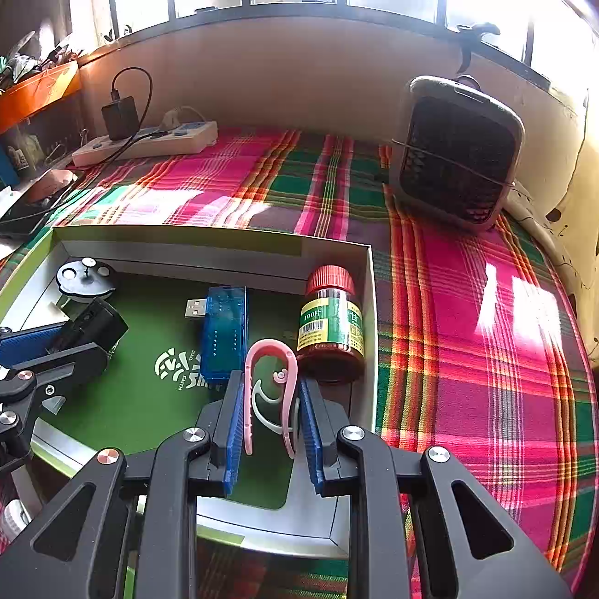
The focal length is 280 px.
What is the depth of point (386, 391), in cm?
13.6
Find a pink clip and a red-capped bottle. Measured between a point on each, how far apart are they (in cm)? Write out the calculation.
Pink clip: at (267, 346), depth ≈ 12.5 cm
Red-capped bottle: at (331, 321), depth ≈ 12.3 cm
Gap in the image plane ≈ 3.0 cm
Depth gap = 12.5 - 12.3 = 0.2 cm
Straight-line distance = √(gap in the image plane² + depth gap²) = √(3.0² + 0.2²) = 3.0 cm
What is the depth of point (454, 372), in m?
0.14
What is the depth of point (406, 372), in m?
0.14
